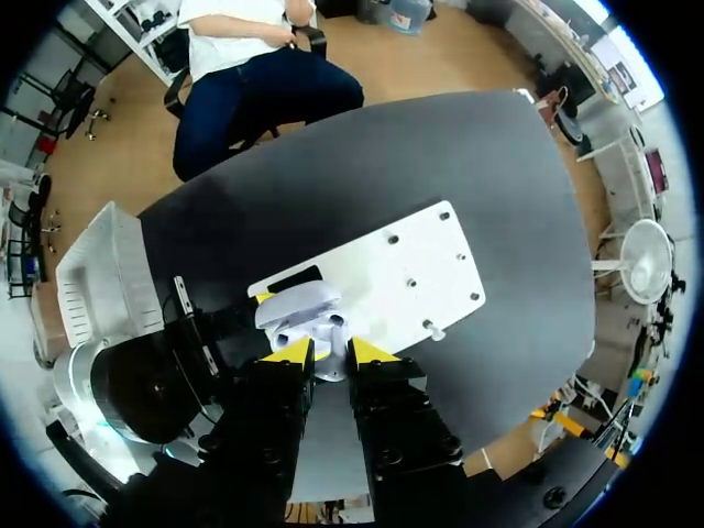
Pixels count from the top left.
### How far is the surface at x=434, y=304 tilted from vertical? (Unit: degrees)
89°.

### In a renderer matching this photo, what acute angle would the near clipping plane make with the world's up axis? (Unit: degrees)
87°.

